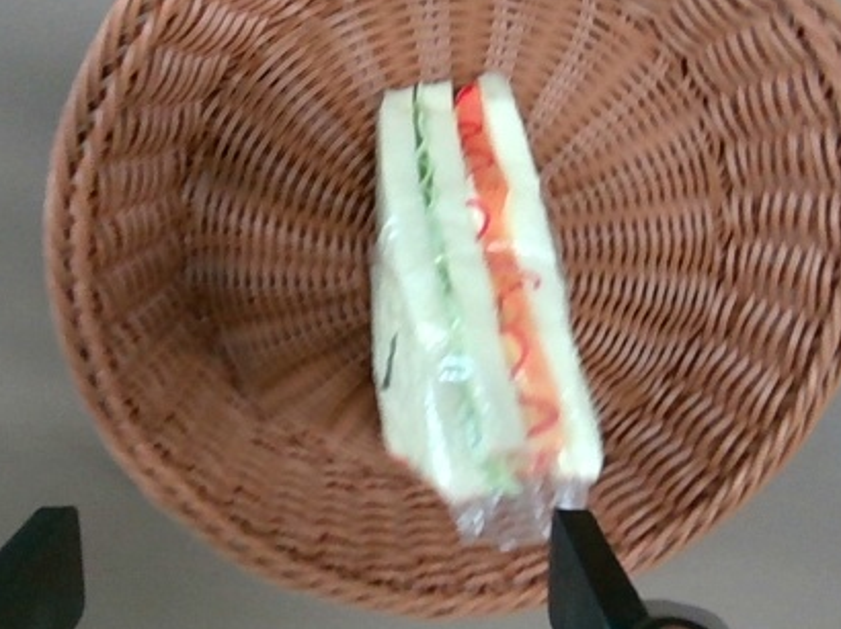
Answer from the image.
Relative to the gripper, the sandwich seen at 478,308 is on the right.
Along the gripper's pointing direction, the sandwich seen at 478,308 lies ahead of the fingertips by 0.082 m.
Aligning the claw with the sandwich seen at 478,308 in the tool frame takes 0.042 m right and 0.027 m up.
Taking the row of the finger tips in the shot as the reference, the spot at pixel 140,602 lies below it.
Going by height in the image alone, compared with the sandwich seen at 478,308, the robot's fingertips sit lower.
